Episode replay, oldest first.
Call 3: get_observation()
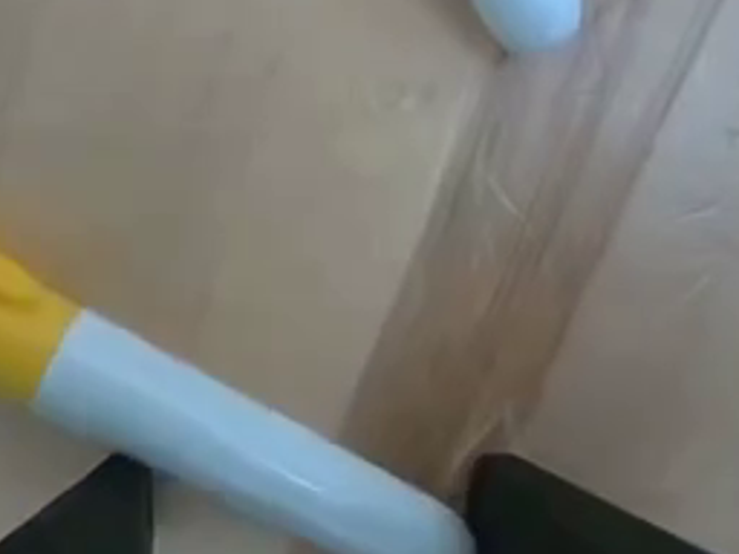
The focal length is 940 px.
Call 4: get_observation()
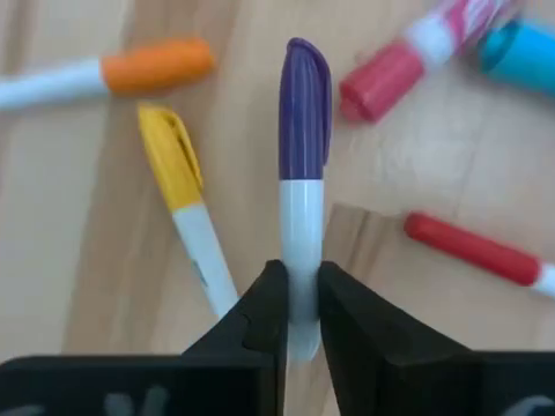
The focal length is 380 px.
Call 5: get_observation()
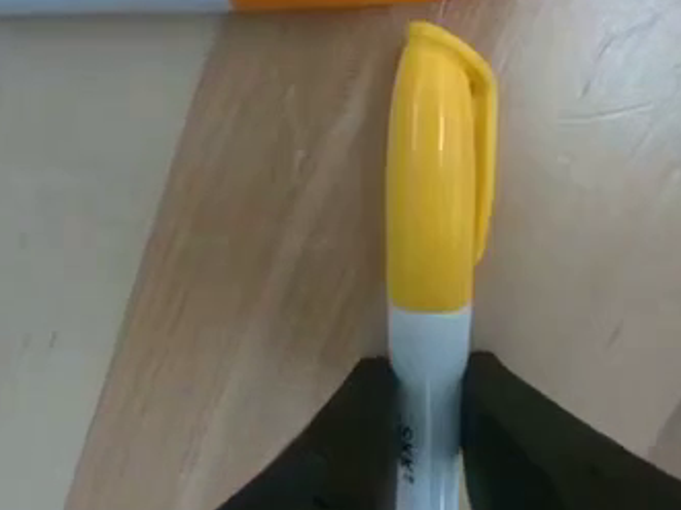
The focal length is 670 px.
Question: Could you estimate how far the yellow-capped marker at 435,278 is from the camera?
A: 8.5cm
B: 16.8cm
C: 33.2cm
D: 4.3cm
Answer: A

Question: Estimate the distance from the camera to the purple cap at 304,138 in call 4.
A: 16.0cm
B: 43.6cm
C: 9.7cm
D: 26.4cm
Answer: C

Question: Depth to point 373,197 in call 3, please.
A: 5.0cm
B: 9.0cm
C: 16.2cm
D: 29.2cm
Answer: B

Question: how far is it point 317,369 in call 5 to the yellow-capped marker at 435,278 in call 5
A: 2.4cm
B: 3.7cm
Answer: A

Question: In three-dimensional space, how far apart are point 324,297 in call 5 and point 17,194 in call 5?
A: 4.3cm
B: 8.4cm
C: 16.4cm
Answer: A

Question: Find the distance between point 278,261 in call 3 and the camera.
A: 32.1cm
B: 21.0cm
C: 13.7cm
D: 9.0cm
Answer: D

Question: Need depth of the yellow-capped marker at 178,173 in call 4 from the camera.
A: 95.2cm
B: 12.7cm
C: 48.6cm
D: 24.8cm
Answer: B

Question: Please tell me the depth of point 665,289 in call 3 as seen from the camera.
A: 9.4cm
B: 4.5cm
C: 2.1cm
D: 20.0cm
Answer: A

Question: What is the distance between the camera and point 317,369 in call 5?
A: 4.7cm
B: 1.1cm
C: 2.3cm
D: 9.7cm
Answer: D

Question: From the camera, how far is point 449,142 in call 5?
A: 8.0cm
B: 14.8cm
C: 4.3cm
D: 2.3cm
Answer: A

